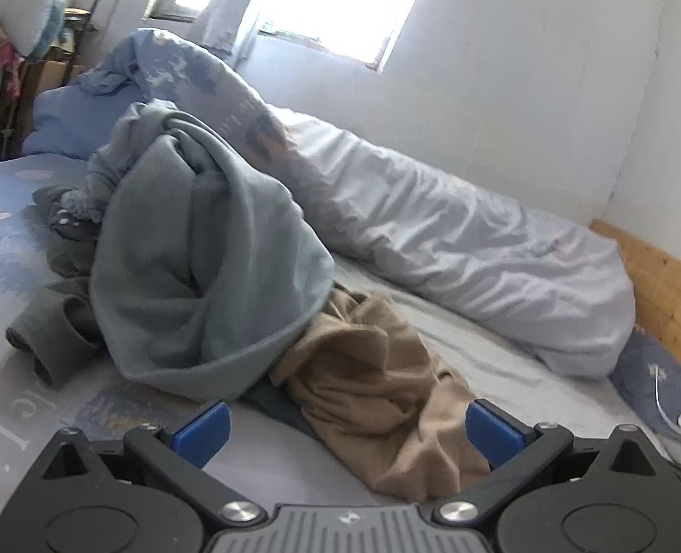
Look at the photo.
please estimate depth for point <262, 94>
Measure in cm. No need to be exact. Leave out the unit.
118
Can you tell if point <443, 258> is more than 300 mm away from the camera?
Yes.
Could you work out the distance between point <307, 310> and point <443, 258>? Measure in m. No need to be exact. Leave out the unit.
0.49
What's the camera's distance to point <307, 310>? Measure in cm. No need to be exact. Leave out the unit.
31
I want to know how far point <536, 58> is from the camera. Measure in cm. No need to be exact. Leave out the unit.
113
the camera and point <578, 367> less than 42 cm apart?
No.
